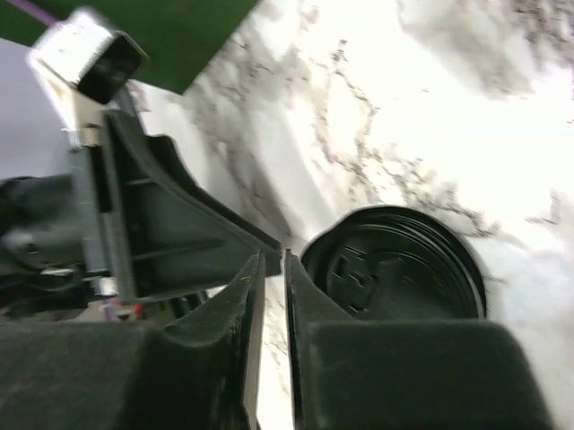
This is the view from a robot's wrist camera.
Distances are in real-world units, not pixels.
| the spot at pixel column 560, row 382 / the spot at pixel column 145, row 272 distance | 20.8cm |
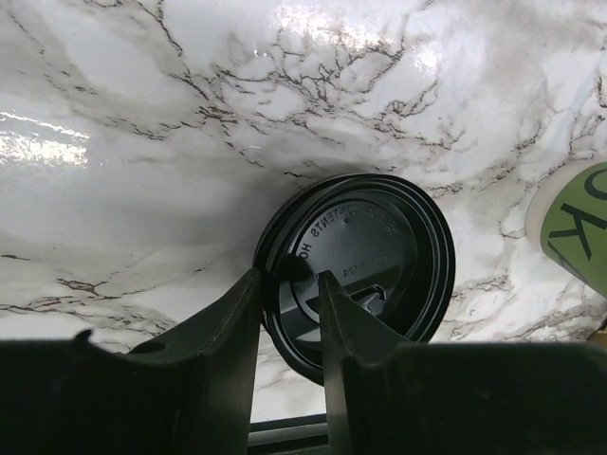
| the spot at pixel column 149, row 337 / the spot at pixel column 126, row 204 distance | 7.0cm |
